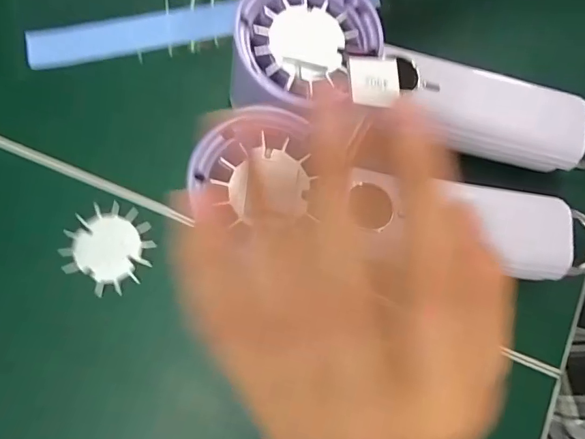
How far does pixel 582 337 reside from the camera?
308 mm

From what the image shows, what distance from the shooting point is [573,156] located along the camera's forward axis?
0.22m

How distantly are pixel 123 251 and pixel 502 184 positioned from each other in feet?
0.63

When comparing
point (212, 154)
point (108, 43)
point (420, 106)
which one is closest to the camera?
point (212, 154)

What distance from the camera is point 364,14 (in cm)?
19.4

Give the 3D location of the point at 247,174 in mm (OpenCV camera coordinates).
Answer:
(-19, -18, 182)

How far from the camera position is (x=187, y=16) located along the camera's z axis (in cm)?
25.1

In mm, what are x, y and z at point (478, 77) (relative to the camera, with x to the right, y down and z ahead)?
(90, -69, 216)

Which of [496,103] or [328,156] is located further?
[496,103]

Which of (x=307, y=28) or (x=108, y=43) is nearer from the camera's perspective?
(x=307, y=28)

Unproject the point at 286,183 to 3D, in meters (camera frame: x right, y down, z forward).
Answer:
(-0.002, -0.015, 0.184)

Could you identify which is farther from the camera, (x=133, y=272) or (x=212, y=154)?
(x=133, y=272)

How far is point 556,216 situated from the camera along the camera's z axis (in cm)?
21.5

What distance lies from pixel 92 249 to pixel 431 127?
0.578 feet

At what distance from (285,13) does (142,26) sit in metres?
0.10

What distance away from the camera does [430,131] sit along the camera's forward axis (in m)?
0.21

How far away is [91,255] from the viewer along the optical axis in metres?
0.22

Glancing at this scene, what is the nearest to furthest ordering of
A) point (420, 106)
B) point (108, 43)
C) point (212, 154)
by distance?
point (212, 154), point (420, 106), point (108, 43)

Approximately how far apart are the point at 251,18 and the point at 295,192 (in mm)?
76

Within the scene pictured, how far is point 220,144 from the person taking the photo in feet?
0.58

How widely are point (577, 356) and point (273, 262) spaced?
10.01 inches

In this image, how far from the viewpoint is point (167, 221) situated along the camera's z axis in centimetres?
23.1

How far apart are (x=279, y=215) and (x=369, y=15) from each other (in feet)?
0.32
